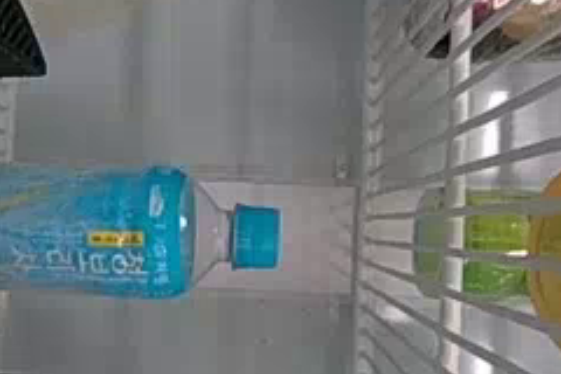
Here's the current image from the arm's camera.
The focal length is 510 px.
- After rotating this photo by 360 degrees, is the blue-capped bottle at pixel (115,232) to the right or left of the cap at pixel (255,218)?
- Left
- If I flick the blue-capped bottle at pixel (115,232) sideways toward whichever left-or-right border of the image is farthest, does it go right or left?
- Right
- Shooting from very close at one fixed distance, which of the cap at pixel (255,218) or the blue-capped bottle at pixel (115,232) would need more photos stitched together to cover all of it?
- The blue-capped bottle
